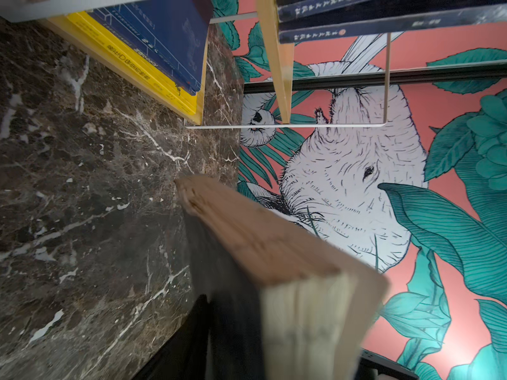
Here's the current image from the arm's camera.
[request] Does a push to the right in the image carry the yellow book near (x=182, y=100) toward or away from the navy book near (x=375, y=16)?
[reply] toward
[request] If a spotlight sweeping sideways lit the navy book near (x=375, y=16) first and then the yellow book near (x=182, y=100), which way was it moving, left or right?
[reply] left
[request] Suppose scene points in front of the lens get negative z values. Which object's z is the maximum of the two, the navy book near (x=375, y=16) or the yellow book near (x=182, y=100)?
[reply] the navy book
